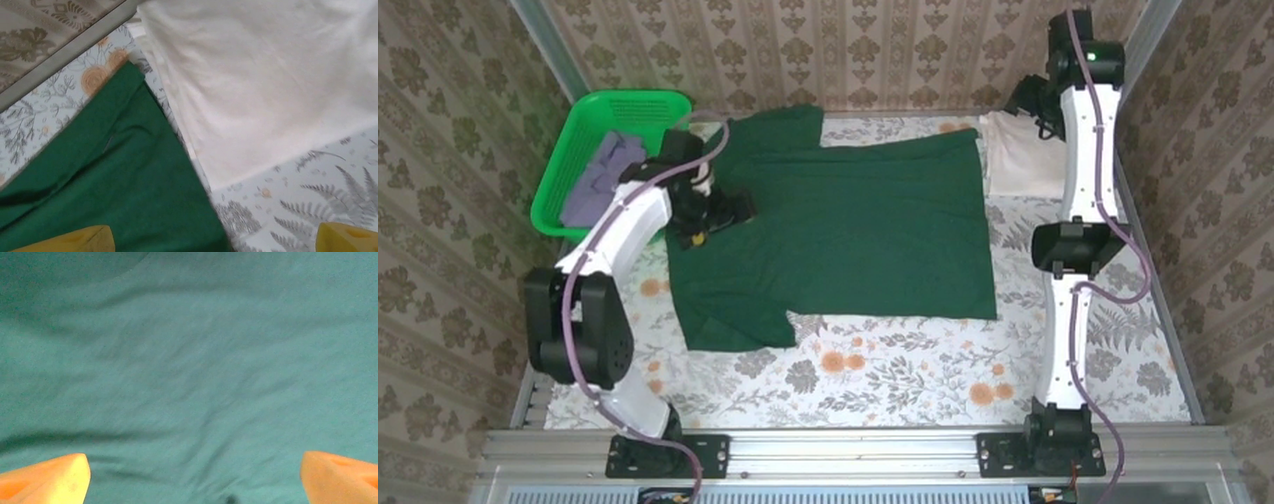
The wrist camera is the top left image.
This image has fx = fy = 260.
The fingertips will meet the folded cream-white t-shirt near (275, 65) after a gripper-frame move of 6.4 centimetres right, 2.9 centimetres up and 19.5 centimetres forward.
